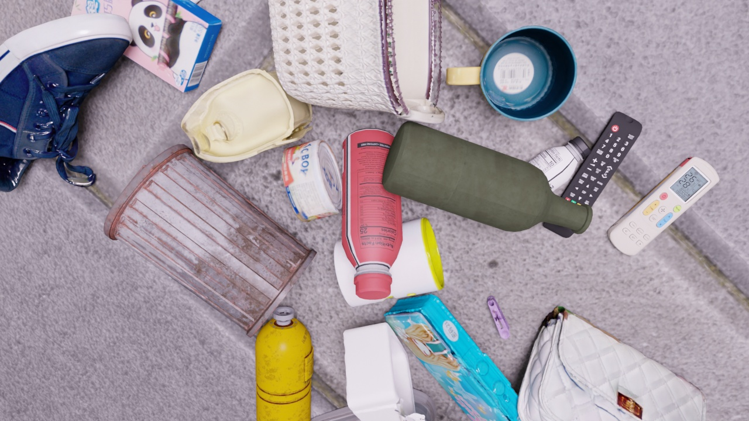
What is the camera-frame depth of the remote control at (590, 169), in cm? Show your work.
Edge pixels: (631, 117), (556, 233)
Actual size parallel to the image plane: about 15.0 cm
Size in pixels = sqrt((631 - 556)^2 + (233 - 117)^2) = 138 px
Focal length: about 540 px
Depth = focal length * actual size / size in pixels = 540 * 15.0 / 138 = 58.7 cm
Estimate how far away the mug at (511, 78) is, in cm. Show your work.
Edge pixels: (446, 72), (576, 72)
Actual size parallel to the image plane: about 12.7 cm
Size in pixels = 576 - 446 = 130 px
Depth = focal length * actual size / size in pixels = 540 * 12.7 / 130 = 52.8 cm
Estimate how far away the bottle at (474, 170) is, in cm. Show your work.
Edge pixels: (387, 153), (591, 221)
Actual size parallel to the image plane: about 21.0 cm
Size in pixels = sqrt((591 - 387)^2 + (221 - 153)^2) = 215 px
Depth = focal length * actual size / size in pixels = 540 * 21.0 / 215 = 52.7 cm
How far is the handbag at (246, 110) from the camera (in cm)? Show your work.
Edge pixels: (193, 147), (310, 105)
Actual size parallel to the image plane: about 13.2 cm
Size in pixels = sqrt((310 - 193)^2 + (147 - 105)^2) = 124 px
Depth = focal length * actual size / size in pixels = 540 * 13.2 / 124 = 57.5 cm
